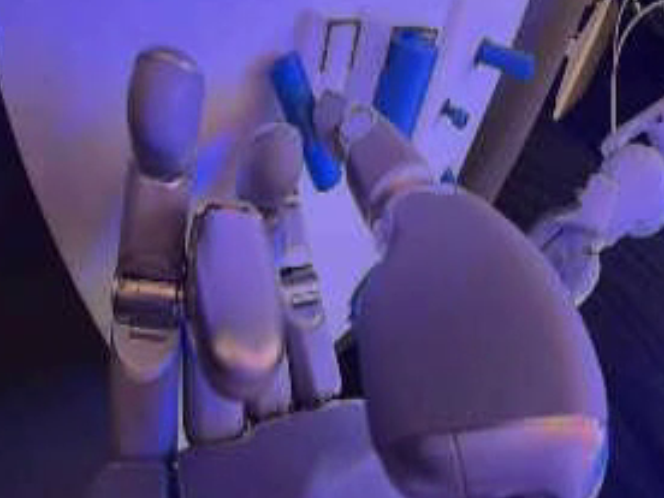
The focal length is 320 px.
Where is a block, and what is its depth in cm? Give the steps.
Position in the image: (410, 73)
Edge pixels: (382, 72), (429, 85)
Size in the image = sqrt((429 - 382)^2 + (85 - 72)^2) = 49 px
Physical size ≈ 2.4 cm
Distance from the camera = focal length * physical size / size in the image = 320 * 2.4 / 49 = 15.7 cm
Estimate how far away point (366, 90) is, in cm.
15.7
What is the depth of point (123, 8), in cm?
7.6
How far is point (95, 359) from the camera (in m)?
0.133
